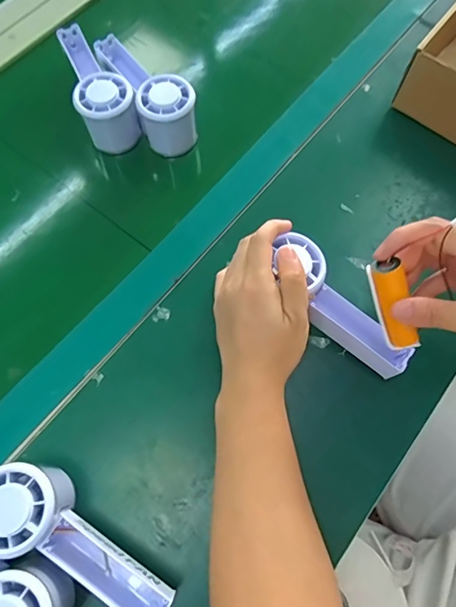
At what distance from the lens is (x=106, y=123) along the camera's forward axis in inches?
17.03

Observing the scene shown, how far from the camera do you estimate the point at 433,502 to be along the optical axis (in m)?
0.538

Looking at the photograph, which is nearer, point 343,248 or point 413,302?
point 413,302

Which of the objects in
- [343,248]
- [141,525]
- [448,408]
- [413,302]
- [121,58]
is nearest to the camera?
[413,302]

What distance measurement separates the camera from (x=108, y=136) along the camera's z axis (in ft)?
1.471

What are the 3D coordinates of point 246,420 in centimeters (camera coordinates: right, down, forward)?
(1.4, 8.4, 30.9)

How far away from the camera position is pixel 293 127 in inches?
18.28

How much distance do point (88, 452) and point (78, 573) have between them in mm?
85

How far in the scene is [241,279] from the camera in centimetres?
32.5

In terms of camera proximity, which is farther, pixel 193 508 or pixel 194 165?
pixel 194 165

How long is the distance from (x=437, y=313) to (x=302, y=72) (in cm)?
36.8

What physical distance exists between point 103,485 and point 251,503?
0.127 meters

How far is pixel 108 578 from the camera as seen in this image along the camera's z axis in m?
0.311

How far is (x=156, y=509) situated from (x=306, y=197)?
31.9 centimetres

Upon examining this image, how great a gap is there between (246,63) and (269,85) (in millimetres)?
36

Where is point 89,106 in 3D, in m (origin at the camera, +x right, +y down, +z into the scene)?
(-0.134, -0.191, 0.419)

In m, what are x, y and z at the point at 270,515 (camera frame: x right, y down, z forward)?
(0.029, 0.144, 0.292)

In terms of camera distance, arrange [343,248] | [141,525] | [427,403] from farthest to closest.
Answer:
1. [343,248]
2. [427,403]
3. [141,525]

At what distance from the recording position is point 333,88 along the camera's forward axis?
479 millimetres

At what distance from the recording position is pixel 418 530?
0.530m

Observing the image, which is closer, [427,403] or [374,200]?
[427,403]

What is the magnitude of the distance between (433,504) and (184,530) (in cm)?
35.9

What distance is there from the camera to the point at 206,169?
524 millimetres
